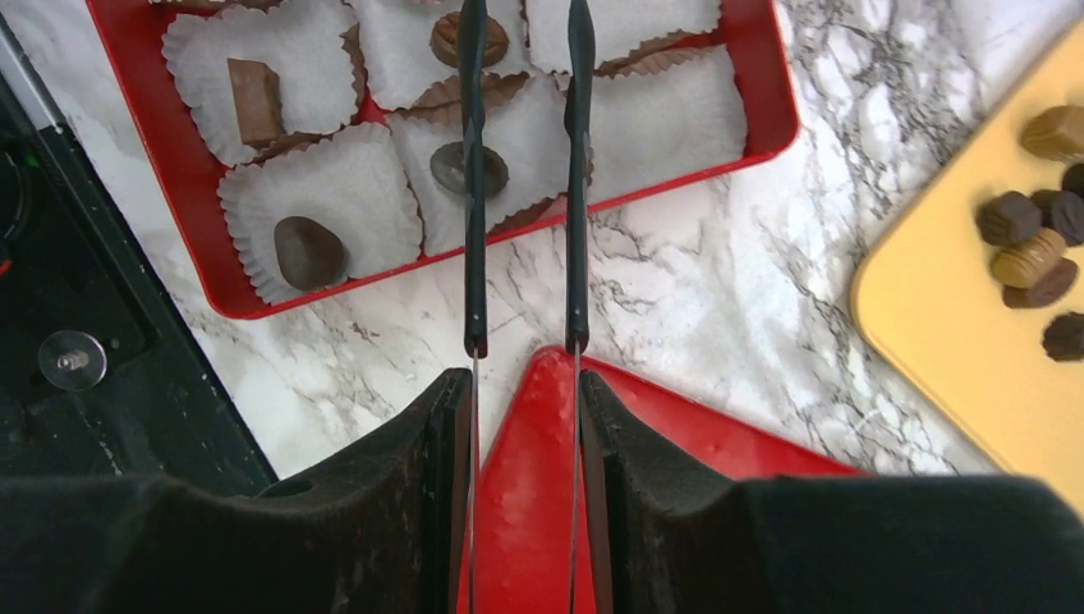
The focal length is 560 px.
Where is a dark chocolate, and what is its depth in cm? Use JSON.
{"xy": [1010, 216], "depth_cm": 28.1}
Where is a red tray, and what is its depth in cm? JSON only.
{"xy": [216, 261], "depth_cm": 22.7}
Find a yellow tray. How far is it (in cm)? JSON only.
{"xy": [961, 342], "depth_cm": 31.0}
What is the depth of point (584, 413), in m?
0.110
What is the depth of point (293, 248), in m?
0.248
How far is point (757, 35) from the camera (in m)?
0.236
